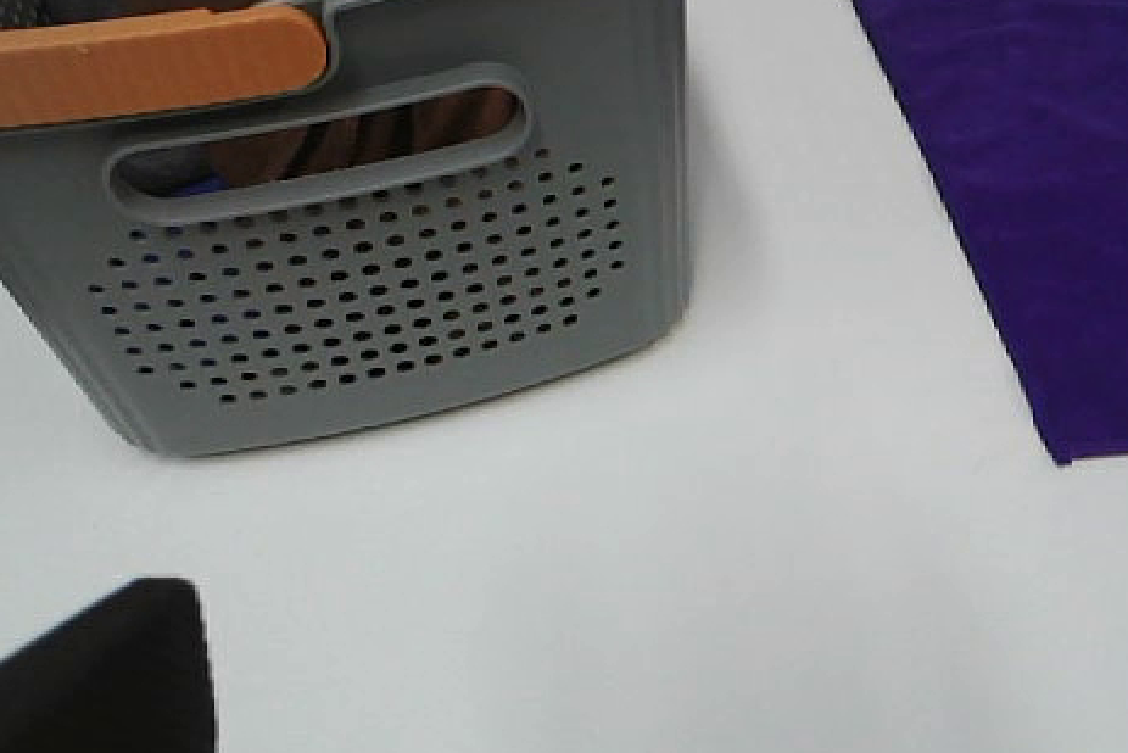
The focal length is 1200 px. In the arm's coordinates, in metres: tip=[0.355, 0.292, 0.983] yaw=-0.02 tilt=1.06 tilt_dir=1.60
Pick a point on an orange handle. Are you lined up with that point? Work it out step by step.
Orange handle: pixel (115, 69)
Going straight down, the gripper lands: below the picture
Offset right in the picture ≈ -0.149 m
Offset up in the picture ≈ 0.195 m
Picture right, in the arm's axes = (cos(yaw), sin(yaw)) = (cos(-0.02), sin(-0.02)) = (1.000, -0.020)
Picture up, in the arm's axes = (-sin(yaw), cos(yaw)) = (0.020, 1.000)
Move = offset right * picture right + offset up * picture up = -0.149 * (1.000, -0.020) + 0.195 * (0.020, 1.000) = (-0.145, 0.198) m
Target = tip + move = (0.355, 0.292) + (-0.145, 0.198) = (0.210, 0.490) m
Length of the move = sqrt((-0.145)^2 + 0.198^2) = 0.245 m
Lined up (within 0.02 m)? 0.245 >= 0.02, so no
